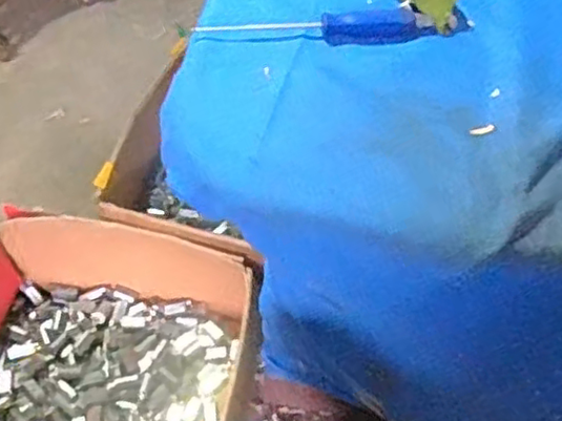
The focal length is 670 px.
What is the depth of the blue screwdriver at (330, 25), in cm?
54.2
